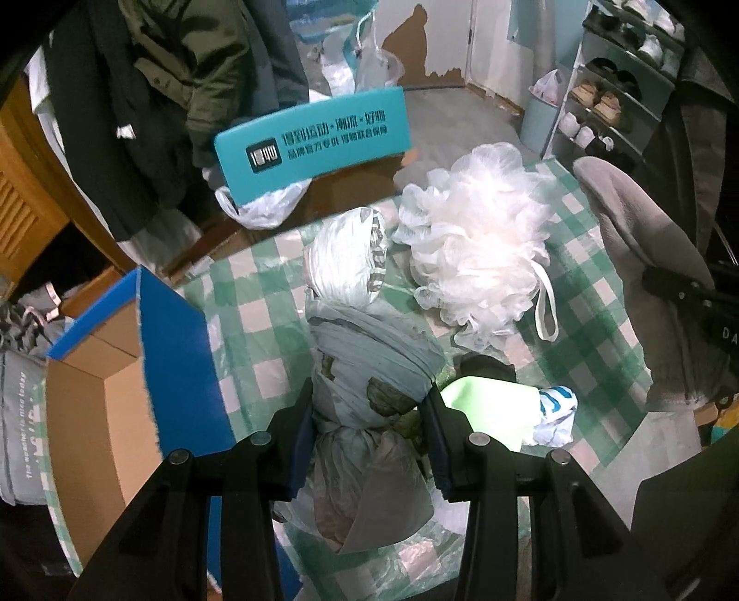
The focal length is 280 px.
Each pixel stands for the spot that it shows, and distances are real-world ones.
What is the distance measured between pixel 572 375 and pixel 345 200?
0.499 m

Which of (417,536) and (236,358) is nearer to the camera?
(417,536)

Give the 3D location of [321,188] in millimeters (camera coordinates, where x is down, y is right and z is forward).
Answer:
(-224, -87, 483)

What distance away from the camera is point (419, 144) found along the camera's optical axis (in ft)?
2.911

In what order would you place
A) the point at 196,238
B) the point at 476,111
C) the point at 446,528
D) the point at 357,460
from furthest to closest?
the point at 476,111 > the point at 196,238 > the point at 446,528 > the point at 357,460

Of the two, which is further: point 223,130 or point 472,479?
point 223,130

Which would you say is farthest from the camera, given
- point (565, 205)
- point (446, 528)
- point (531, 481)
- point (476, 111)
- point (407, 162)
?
point (476, 111)

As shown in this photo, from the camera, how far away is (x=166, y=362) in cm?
18.0

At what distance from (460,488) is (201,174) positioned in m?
0.646

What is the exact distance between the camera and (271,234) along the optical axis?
51.3 cm

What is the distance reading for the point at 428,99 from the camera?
103.4 cm

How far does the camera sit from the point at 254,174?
1.324ft

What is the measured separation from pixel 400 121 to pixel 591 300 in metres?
0.428

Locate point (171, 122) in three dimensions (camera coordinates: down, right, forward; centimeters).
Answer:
(-34.9, -36.6, 34.3)

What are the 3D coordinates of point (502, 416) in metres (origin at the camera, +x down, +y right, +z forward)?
(0.082, 0.104, 0.192)

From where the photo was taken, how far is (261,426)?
0.772 ft

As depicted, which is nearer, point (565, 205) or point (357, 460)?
point (357, 460)

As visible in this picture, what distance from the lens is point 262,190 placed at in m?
0.426

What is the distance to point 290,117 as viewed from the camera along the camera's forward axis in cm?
36.7

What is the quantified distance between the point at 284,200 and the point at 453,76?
1295 millimetres

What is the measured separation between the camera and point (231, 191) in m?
0.406

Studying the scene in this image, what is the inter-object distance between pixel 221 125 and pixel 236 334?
33.5cm

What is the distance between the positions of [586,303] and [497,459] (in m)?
0.316
